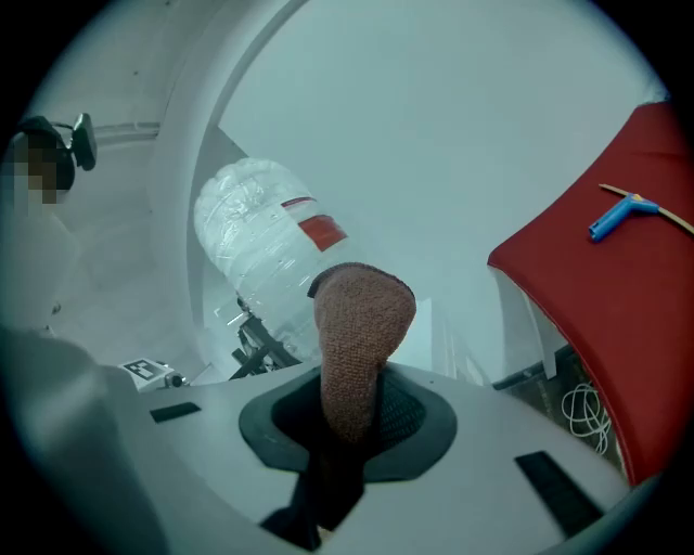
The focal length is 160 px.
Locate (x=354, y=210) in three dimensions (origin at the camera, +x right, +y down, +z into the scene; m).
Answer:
(0.009, -0.242, 0.552)

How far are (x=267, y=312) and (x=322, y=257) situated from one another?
124mm

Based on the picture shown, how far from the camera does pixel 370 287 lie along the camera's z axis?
8.3 cm

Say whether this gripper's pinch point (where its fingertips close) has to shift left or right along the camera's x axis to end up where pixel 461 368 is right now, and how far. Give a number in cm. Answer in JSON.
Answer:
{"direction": "right", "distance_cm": 23.8}

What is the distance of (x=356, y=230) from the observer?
0.58 metres

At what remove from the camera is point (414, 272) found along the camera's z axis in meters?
0.56

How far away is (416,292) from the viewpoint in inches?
23.04

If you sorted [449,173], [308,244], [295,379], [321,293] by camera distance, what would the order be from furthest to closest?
[449,173] → [308,244] → [321,293] → [295,379]

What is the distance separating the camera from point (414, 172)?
428 millimetres

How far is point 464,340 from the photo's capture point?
0.58m

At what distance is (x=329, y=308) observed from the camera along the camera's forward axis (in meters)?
0.08

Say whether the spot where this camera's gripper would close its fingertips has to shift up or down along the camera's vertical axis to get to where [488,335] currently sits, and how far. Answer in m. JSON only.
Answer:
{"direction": "down", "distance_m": 0.177}

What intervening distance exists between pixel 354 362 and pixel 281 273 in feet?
0.60

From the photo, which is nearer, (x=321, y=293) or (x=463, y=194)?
(x=321, y=293)

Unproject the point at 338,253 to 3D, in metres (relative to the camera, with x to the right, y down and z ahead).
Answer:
(-0.020, -0.040, 0.251)

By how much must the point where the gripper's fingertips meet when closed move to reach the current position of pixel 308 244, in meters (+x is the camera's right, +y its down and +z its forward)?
(-0.055, -0.103, 0.123)

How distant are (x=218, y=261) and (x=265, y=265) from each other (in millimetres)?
107

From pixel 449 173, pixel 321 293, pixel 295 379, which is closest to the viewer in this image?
pixel 295 379

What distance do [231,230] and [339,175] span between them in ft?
1.44

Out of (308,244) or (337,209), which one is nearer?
(308,244)

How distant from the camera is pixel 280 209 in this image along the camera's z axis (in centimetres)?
22.5

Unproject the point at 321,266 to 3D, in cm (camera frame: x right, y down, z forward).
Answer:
(-4.3, -1.9, 23.3)

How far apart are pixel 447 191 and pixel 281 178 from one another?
0.45 meters

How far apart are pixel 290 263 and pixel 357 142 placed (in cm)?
49.0

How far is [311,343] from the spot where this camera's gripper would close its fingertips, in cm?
15.5

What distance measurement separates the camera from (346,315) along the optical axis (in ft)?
0.25

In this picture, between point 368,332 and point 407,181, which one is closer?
point 368,332
